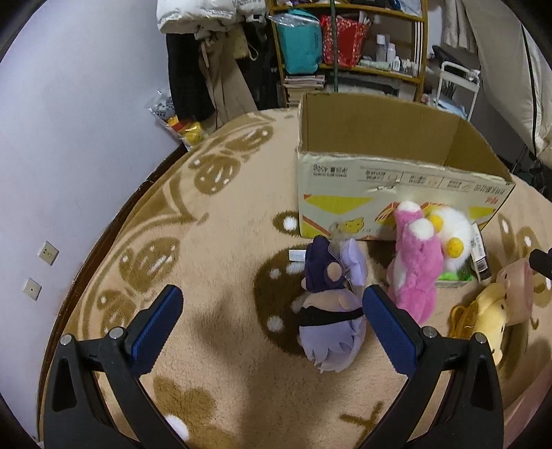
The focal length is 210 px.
Which sits closer to the camera, the rug near (214, 262) or the pink plush bunny near (416, 266), in this frame?
A: the pink plush bunny
B: the rug
-> A
Which sits closer to the camera, the big open cardboard box near (390, 172) or the yellow shelf near (379, 71), in this frame?
A: the yellow shelf
B: the big open cardboard box
-> B
Which sits closer to the camera, the white fluffy toy near (455, 238) or the spot at (248, 284), in this frame?
A: the spot at (248, 284)
B: the white fluffy toy near (455, 238)
-> B
Which sits closer to the camera, the purple doll near (329, 311) or the spot at (368, 98), in this frame?
A: the spot at (368, 98)
B: the purple doll near (329, 311)
-> B
